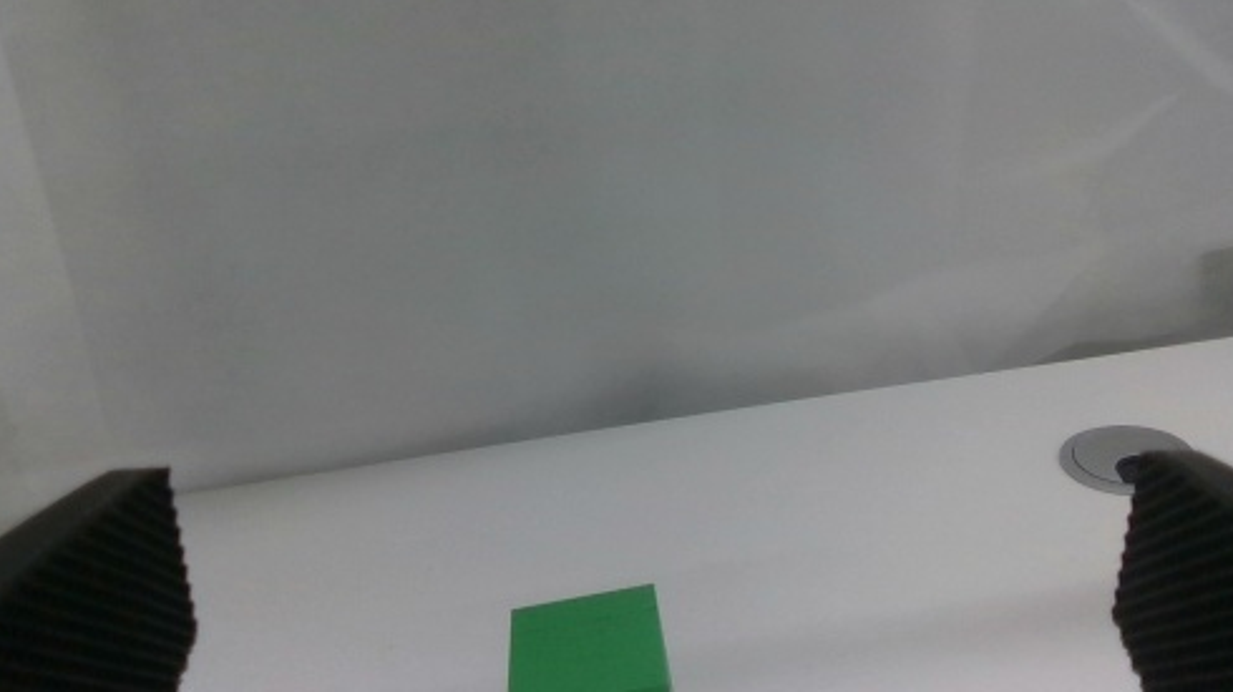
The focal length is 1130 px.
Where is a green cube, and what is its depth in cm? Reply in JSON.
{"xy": [587, 637], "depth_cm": 38.0}
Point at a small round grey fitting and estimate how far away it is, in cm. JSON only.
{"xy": [1121, 459], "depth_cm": 51.4}
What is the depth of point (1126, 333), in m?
0.66
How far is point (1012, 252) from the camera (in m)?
0.63
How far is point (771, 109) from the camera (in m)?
0.58
